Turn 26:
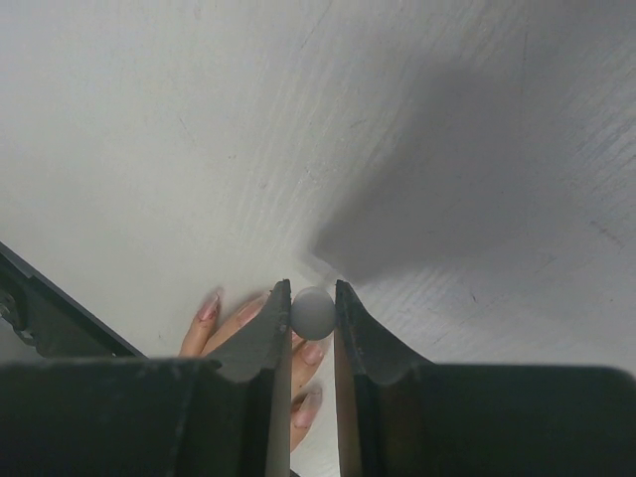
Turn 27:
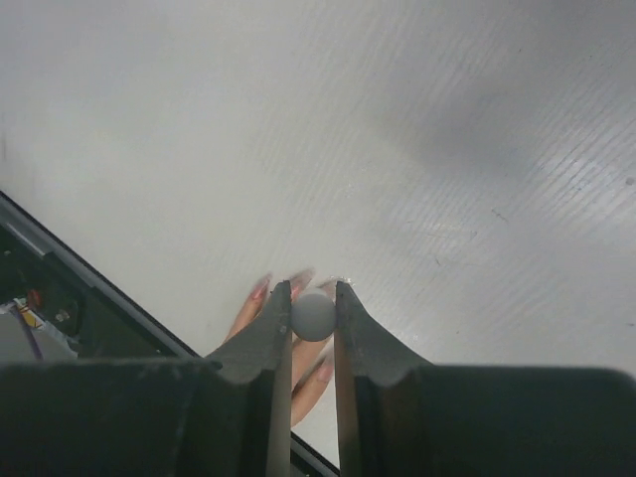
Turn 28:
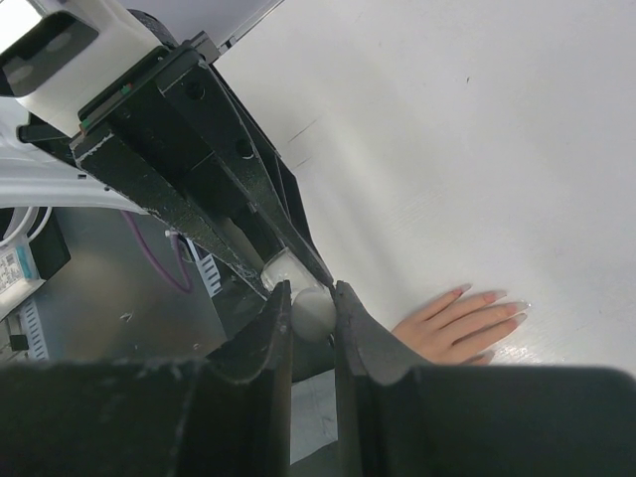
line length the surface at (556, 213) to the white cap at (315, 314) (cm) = 38.0
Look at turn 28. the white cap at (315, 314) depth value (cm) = 12.4
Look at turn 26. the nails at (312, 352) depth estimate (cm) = 17.9
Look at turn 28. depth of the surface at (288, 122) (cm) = 55.2
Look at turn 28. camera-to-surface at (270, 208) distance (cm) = 18.5
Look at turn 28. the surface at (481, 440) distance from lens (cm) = 3.0
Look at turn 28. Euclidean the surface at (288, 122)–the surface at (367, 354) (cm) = 51.4
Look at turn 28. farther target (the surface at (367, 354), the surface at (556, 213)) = surface at (556, 213)
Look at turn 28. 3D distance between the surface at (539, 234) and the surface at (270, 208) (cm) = 33.9
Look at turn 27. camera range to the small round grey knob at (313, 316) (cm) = 12.4
